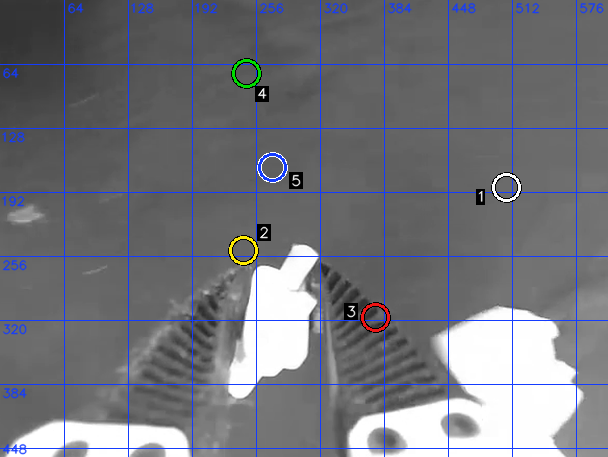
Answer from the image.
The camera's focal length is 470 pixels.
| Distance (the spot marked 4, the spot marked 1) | 0.15m |
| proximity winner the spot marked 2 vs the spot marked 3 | the spot marked 3 |
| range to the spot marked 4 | 0.19m |
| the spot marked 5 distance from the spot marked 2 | 0.04m |
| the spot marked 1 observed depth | 0.26m |
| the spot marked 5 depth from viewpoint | 0.21m |
